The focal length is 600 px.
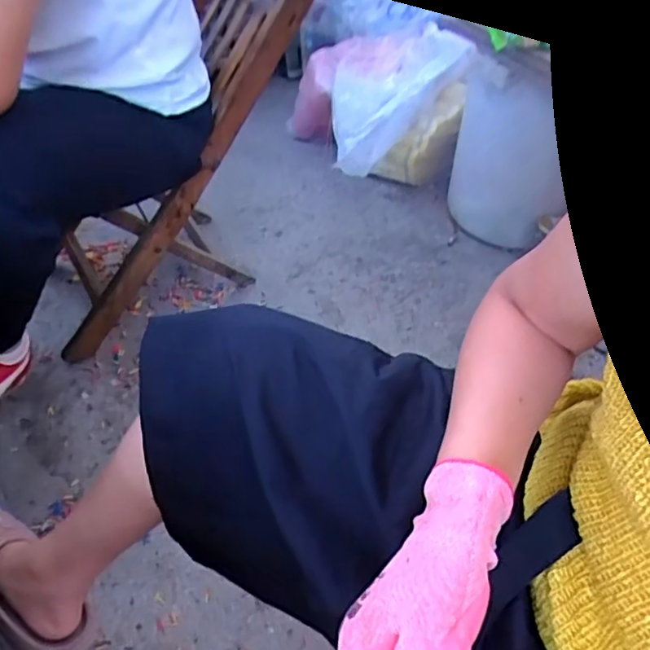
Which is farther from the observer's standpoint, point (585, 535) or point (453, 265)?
point (453, 265)

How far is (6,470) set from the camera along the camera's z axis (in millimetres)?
989

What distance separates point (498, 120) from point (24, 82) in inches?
35.55

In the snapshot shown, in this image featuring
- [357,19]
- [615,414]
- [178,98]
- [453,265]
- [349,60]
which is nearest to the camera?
[615,414]

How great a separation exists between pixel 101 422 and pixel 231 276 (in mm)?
380

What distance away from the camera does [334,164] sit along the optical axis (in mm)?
1602

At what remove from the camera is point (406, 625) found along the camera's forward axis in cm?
27.5

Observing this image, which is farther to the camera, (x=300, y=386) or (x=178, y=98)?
(x=178, y=98)

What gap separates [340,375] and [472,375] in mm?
115

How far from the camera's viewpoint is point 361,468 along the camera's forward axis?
0.461 meters

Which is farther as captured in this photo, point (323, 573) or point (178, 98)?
point (178, 98)

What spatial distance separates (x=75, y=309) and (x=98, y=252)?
6.42 inches

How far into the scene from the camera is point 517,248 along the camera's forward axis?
1.433 metres

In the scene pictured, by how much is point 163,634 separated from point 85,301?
655mm

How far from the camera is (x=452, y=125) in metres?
1.506

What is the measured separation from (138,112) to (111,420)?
0.529 meters

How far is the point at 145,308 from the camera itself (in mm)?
1243

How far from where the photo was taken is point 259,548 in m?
0.546

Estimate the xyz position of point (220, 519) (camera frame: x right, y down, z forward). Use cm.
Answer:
(-10.0, 18.6, 57.4)

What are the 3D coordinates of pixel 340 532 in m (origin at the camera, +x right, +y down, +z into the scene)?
(0.012, 0.163, 0.473)

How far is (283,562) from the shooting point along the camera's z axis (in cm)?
52.4

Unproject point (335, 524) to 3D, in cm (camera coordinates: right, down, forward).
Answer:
(0.8, 15.8, 47.5)

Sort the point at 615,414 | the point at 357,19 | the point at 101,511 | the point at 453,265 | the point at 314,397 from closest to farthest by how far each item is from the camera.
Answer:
the point at 615,414, the point at 314,397, the point at 101,511, the point at 453,265, the point at 357,19
